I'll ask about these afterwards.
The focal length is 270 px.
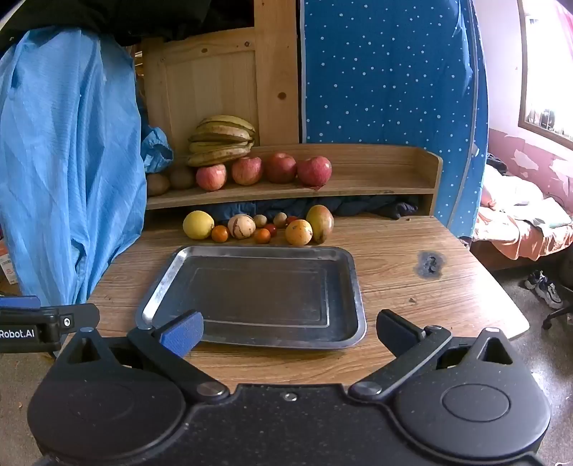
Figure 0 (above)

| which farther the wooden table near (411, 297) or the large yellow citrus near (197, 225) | The large yellow citrus. |
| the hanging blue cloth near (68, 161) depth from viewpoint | 29.7 cm. |
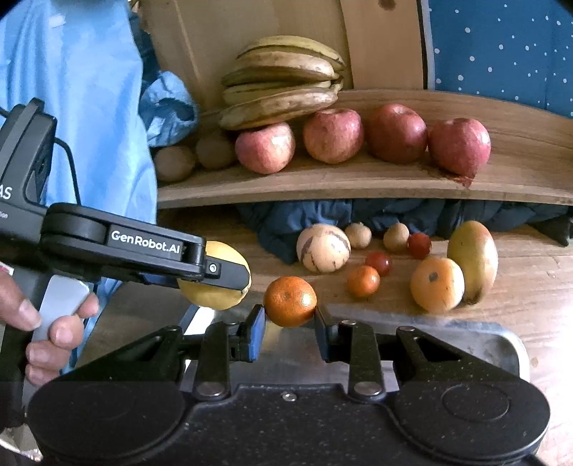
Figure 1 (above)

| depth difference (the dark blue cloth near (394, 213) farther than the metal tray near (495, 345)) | 10.9 cm. |
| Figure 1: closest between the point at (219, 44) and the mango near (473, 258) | The mango near (473, 258). |
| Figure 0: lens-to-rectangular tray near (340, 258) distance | 43.3 cm. |
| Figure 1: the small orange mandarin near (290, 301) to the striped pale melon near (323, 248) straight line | 11.4 cm. |
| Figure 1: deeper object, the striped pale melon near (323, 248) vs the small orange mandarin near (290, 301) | The striped pale melon. |
